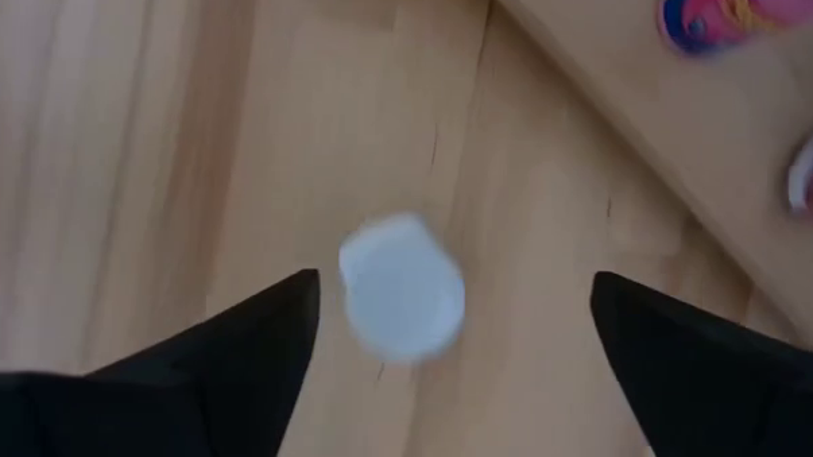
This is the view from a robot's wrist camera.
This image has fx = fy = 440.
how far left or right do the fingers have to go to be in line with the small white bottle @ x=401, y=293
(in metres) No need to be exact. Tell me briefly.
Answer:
Close to 0.02m left.
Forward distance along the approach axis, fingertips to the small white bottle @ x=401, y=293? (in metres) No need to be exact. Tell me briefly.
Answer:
Something like 0.03m.
